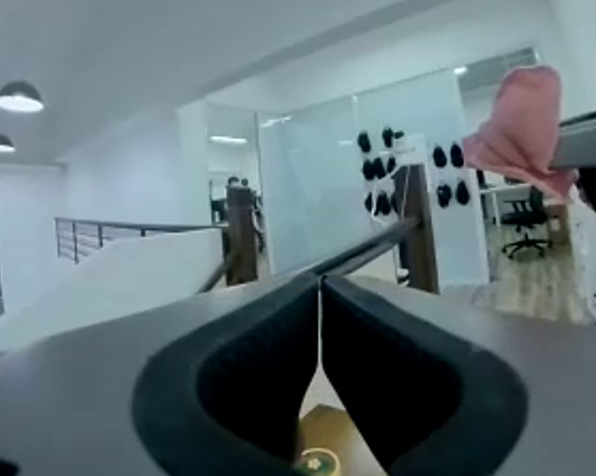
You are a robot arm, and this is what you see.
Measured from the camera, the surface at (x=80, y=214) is 5.0 metres away.
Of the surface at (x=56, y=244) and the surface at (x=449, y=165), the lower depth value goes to the surface at (x=449, y=165).
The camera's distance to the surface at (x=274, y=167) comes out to 4.4 metres.
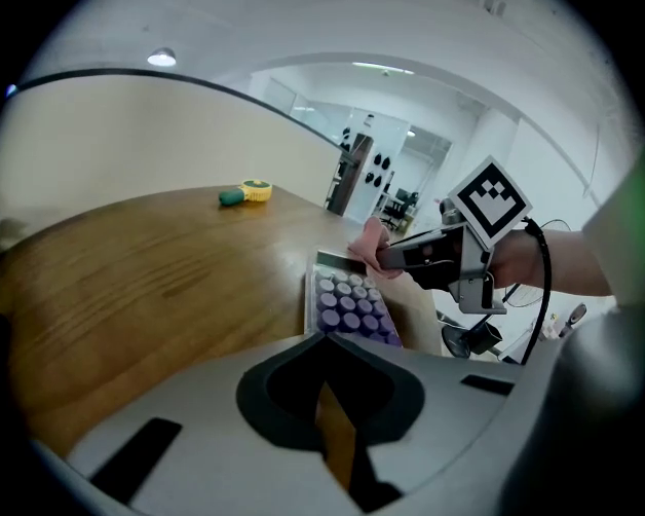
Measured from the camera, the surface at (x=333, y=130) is 2.9 metres away.
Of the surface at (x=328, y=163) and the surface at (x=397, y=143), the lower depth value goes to the surface at (x=328, y=163).
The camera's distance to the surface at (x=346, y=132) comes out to 2.8 metres.
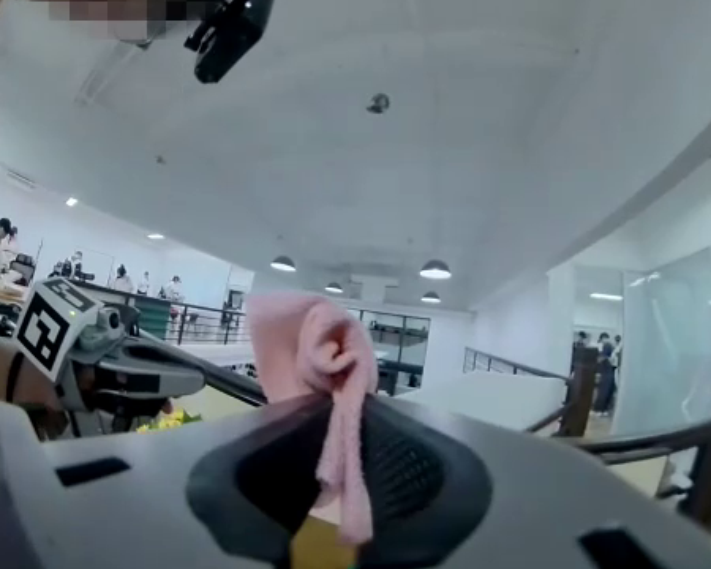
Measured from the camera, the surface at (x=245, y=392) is 0.7 metres away.
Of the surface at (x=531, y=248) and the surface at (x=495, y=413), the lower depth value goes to the surface at (x=495, y=413).
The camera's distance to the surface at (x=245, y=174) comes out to 3.6 metres.
